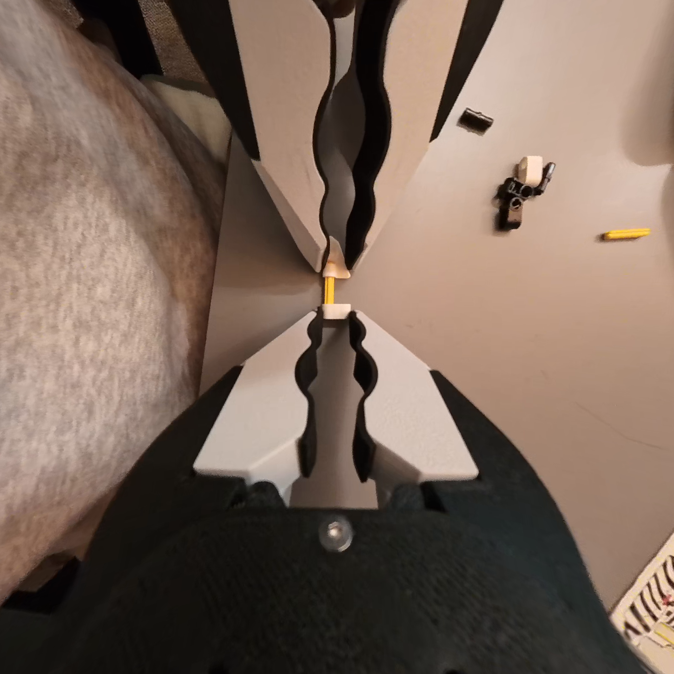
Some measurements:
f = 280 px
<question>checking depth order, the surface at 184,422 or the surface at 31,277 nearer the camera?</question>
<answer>the surface at 184,422</answer>
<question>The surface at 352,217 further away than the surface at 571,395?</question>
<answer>no</answer>
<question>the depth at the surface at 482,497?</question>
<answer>59 mm</answer>
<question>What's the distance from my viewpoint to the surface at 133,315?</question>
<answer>125 mm</answer>
